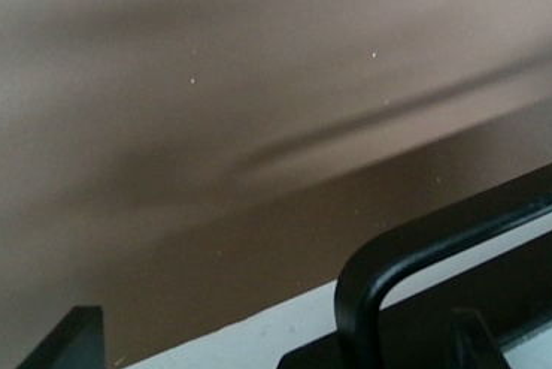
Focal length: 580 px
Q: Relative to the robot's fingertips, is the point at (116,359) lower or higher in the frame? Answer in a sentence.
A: The point at (116,359) is lower in the frame.
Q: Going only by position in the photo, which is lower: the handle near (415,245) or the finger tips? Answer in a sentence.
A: In the photo, the finger tips appear lower than the handle near (415,245).
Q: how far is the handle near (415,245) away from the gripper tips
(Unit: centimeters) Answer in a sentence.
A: From the fingertips, the distance to the handle near (415,245) comes to 4.7 cm.
